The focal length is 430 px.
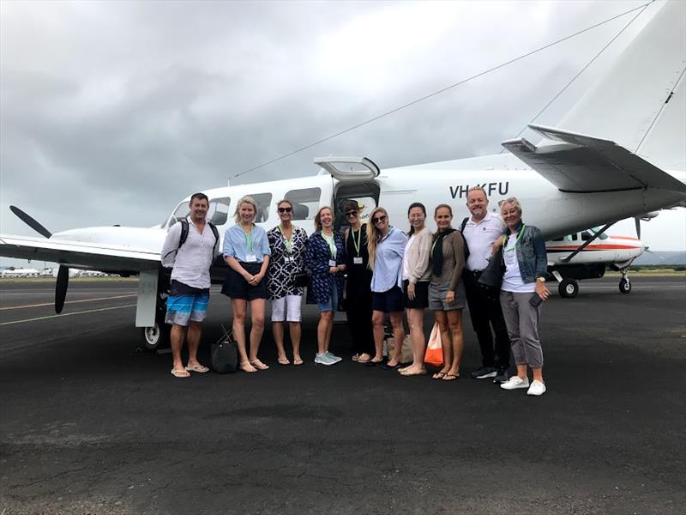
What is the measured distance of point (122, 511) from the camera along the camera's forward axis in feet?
7.29

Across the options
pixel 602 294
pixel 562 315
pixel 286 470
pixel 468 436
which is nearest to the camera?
pixel 286 470

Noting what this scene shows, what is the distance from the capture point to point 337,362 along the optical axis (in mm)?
5562

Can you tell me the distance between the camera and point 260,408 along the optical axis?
3.86 m

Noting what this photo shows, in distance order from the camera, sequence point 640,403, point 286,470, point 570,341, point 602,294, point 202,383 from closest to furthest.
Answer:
point 286,470, point 640,403, point 202,383, point 570,341, point 602,294

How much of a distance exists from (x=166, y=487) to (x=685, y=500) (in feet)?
9.17

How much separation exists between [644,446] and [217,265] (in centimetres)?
545

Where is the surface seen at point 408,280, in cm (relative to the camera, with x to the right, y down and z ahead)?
(74, 26, 489)

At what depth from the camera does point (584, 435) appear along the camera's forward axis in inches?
124

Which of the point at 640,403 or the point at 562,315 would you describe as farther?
the point at 562,315

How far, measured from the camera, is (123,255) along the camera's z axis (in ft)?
17.9

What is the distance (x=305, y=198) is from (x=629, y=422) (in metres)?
6.18

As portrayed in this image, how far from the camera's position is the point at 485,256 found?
14.9 ft

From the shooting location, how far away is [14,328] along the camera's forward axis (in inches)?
362

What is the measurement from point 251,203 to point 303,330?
401cm

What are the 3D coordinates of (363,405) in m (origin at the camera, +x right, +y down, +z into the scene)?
(0.18, 1.33, 3.89)

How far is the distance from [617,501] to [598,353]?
4.30 meters

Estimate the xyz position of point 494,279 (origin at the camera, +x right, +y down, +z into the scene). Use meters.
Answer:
(1.50, 0.22, 4.28)

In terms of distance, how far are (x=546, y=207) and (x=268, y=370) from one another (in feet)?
17.3

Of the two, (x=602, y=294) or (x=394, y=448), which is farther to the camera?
(x=602, y=294)

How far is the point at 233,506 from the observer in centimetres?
225

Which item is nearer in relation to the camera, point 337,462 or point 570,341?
point 337,462

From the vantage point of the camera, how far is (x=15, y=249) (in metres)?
5.04
